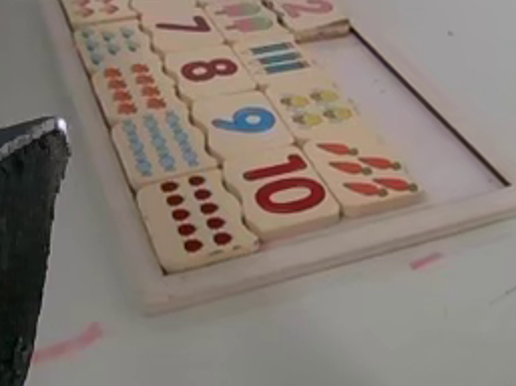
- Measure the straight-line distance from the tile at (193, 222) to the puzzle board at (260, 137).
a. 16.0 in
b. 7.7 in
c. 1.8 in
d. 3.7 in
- c
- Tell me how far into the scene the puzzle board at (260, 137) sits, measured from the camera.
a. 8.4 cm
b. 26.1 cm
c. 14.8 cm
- b
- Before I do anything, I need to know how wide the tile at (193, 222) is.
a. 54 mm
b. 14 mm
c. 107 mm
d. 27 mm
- d
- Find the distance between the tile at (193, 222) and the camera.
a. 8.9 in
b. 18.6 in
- a
